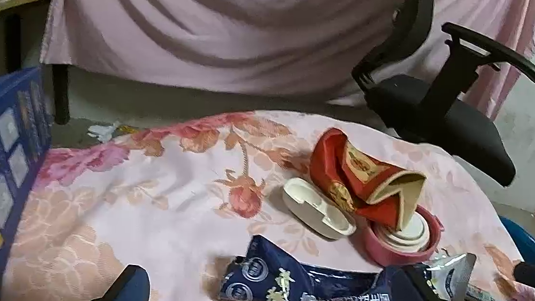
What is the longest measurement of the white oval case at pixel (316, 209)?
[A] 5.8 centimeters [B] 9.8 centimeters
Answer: A
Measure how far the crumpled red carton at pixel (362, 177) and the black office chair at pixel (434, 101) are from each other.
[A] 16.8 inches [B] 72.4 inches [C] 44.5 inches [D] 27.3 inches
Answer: A
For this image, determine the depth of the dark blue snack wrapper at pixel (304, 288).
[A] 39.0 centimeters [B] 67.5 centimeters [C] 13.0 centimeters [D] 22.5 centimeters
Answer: C
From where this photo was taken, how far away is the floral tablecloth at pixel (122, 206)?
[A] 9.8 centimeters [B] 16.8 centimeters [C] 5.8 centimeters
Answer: B
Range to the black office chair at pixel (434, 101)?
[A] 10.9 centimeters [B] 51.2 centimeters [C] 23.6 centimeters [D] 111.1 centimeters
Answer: B
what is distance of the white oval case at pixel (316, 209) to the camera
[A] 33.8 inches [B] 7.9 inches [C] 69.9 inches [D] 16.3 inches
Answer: B
